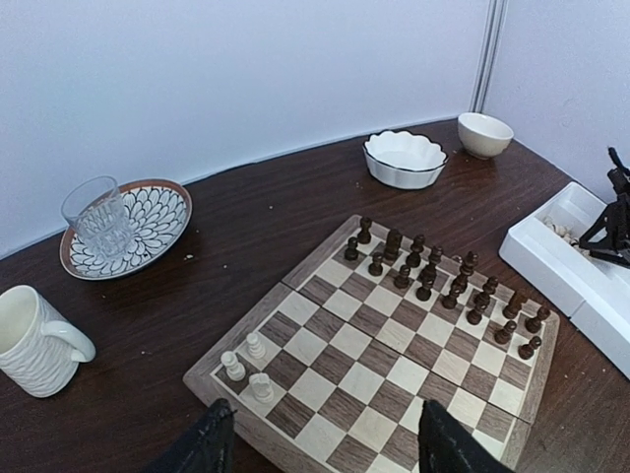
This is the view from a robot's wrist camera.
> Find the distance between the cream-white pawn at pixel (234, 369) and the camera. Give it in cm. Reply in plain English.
Looks like 26.1 cm.
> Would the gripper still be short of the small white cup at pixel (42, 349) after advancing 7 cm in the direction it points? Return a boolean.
true
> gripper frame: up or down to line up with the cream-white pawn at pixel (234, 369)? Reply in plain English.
Move the gripper down.
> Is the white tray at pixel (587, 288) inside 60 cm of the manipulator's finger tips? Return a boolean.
true
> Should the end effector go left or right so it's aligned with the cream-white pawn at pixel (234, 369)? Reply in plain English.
It's left for the cream-white pawn at pixel (234, 369).
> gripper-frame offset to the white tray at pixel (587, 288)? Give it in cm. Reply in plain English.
Move the gripper 31.7 cm right, 9.0 cm down and 20.7 cm forward.
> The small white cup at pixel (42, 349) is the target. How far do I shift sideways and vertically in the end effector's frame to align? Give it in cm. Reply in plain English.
Shift 27.8 cm left and 10.1 cm down.
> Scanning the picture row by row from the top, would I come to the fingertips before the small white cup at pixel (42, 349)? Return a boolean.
False.
